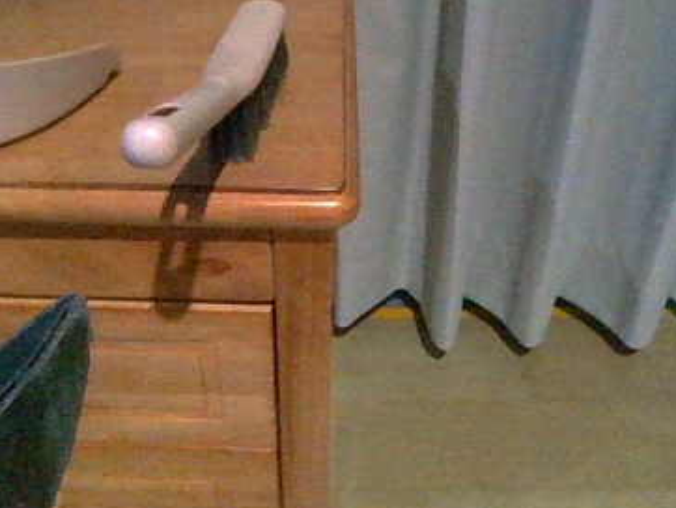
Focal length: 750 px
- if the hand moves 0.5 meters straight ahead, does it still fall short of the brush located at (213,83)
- No.
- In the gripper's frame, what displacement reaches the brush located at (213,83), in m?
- Shift 0.071 meters to the left, 0.101 meters down and 0.300 meters forward.
